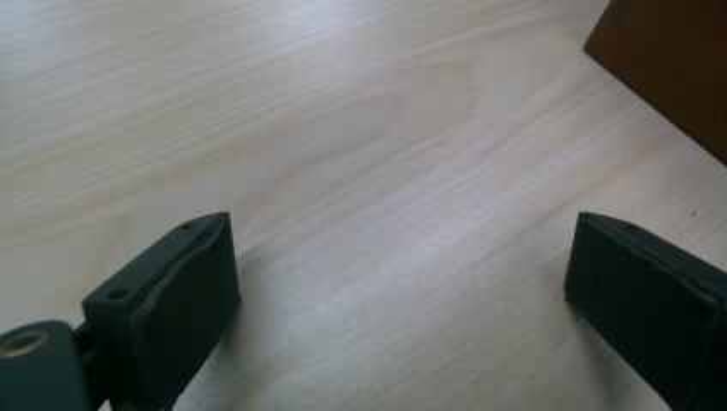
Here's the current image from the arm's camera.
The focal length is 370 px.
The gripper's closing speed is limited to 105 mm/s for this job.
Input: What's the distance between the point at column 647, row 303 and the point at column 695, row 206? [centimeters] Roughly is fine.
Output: Approximately 7 centimetres
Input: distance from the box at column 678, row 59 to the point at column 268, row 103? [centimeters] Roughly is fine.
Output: Approximately 13 centimetres
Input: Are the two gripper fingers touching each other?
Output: No, they're apart.
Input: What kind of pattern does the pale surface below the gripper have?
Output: Wood grain
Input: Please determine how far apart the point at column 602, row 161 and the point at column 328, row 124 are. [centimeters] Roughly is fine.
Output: Approximately 9 centimetres
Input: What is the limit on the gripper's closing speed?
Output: 105 mm/s
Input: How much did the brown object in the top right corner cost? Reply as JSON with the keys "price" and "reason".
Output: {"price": null, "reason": "can't tell the price from a photo"}
